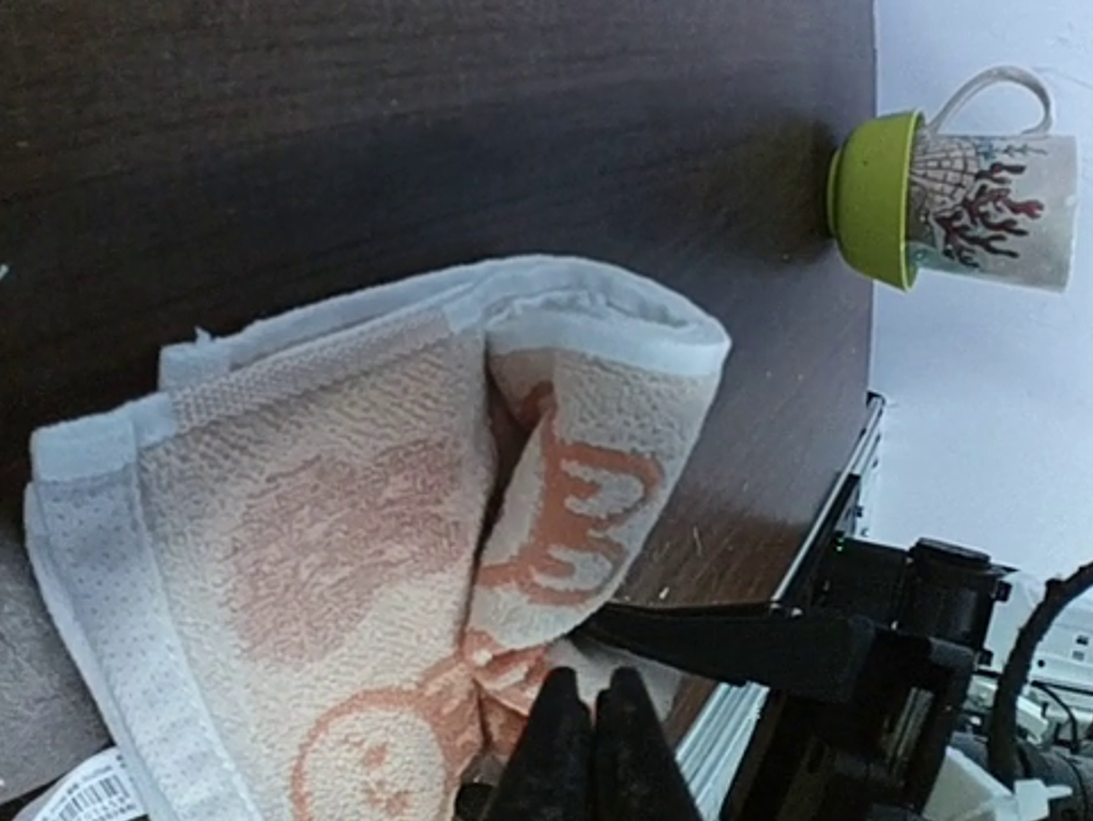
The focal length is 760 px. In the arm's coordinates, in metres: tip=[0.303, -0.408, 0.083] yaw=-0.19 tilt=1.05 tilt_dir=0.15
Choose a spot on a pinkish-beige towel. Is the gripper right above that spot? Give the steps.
Pinkish-beige towel: pixel (320, 561)
Spot straight below the gripper: (305, 578)
Gap right in the image ≈ 0.004 m
Gap up in the image ≈ 0.002 m
Image right, in the arm's axes = (cos(yaw), sin(yaw)) = (cos(-0.19), sin(-0.19)) = (0.982, -0.189)
Image up, in the arm's axes = (-sin(yaw), cos(yaw)) = (0.189, 0.982)
Move = gap right · image right + gap up · image up = 0.004 · (0.982, -0.189) + 0.002 · (0.189, 0.982) = (0.004, 0.001) m
New position = tip + move = (0.303, -0.408) + (0.004, 0.001) = (0.307, -0.407) m
Length of the move = √(0.004² + 0.001²) = 0.004 m
Lined up (within 0.02 m)? 0.004 < 0.02, so yes
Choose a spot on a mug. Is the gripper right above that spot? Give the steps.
Mug: pixel (989, 198)
Spot straight below the gripper: (305, 578)
Gap right in the image ≈ 0.364 m
Gap up in the image ≈ 0.073 m
Image right, in the arm's axes = (cos(yaw), sin(yaw)) = (cos(-0.19), sin(-0.19)) = (0.982, -0.189)
Image up, in the arm's axes = (-sin(yaw), cos(yaw)) = (0.189, 0.982)
Move = gap right · image right + gap up · image up = 0.364 · (0.982, -0.189) + 0.073 · (0.189, 0.982) = (0.371, 0.003) m
New position = tip + move = (0.303, -0.408) + (0.371, 0.003) = (0.674, -0.405) m
Length of the move = √(0.371² + 0.003²) = 0.371 m
Lined up (within 0.02 m)? 0.371 ≥ 0.02, so no
